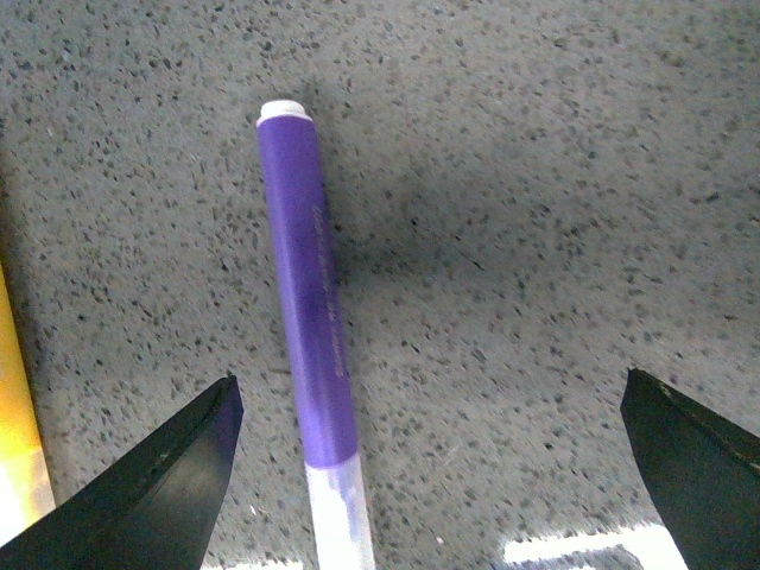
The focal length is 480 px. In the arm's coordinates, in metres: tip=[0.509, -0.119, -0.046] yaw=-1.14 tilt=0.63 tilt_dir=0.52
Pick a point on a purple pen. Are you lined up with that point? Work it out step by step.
Purple pen: at (297, 202)
Where the gripper would land, going straight down: (416, 381)
Gap right in the picture ~ -0.031 m
Gap up in the picture ~ 0.045 m
Picture right, in the arm's axes = (cos(yaw), sin(yaw)) = (cos(-1.14), sin(-1.14)) = (0.418, -0.909)
Picture up, in the arm's axes = (-sin(yaw), cos(yaw)) = (0.909, 0.418)
Move = gap right * picture right + gap up * picture up = -0.031 * (0.418, -0.909) + 0.045 * (0.909, 0.418) = (0.028, 0.047) m
Target = tip + move = (0.509, -0.119) + (0.028, 0.047) = (0.537, -0.072) m
Length of the move = sqrt(0.028**2 + 0.047**2) = 0.055 m
Lined up (within 0.02 m)? 0.055 >= 0.02, so no
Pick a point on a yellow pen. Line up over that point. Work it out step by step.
Yellow pen: at (27, 499)
Where the gripper would land, going straight down: (416, 381)
Gap right in the picture ~ -0.110 m
Gap up in the picture ~ -0.036 m
Picture right, in the arm's axes = (cos(yaw), sin(yaw)) = (cos(-1.14), sin(-1.14)) = (0.418, -0.909)
Picture up, in the arm's axes = (-sin(yaw), cos(yaw)) = (0.909, 0.418)
Move = gap right * picture right + gap up * picture up = -0.110 * (0.418, -0.909) + (-0.036) * (0.909, 0.418) = (-0.079, 0.085) m
Target = tip + move = (0.509, -0.119) + (-0.079, 0.085) = (0.430, -0.034) m
Length of the move = sqrt((-0.079)**2 + 0.085**2) = 0.116 m
Lined up already (within 0.02 m)? 0.116 >= 0.02, so no
